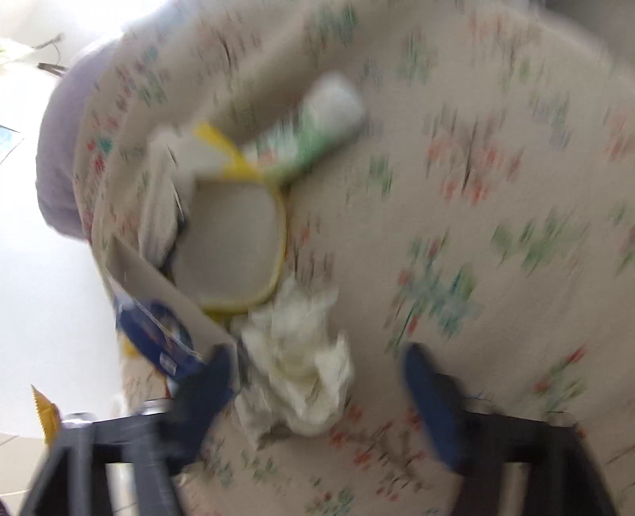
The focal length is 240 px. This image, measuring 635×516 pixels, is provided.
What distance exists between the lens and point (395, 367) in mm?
102

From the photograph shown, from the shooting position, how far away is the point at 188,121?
0.16 m

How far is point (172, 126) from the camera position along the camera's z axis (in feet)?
0.54

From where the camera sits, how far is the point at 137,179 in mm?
188

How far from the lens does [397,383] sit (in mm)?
100

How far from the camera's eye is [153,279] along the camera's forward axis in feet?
0.36

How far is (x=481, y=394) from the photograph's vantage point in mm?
77

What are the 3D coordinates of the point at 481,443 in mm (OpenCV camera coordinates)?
(46, 51, 49)

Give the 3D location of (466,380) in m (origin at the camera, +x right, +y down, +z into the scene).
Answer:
(0.058, 0.045, 0.081)

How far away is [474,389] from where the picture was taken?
7.9 cm
